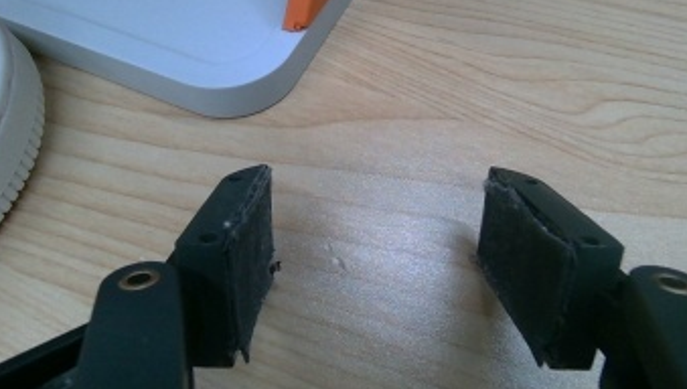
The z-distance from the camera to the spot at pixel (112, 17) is 0.135 m.
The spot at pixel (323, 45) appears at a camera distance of 0.142 m.
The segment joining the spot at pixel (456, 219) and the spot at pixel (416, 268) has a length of 0.017 m.
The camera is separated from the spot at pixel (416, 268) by 0.107 m.
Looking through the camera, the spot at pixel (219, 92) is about 0.118 m away.
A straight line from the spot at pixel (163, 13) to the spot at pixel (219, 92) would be 0.040 m long.
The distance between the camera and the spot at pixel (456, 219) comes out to 0.114 m.
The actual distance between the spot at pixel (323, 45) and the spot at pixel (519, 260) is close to 0.095 m.
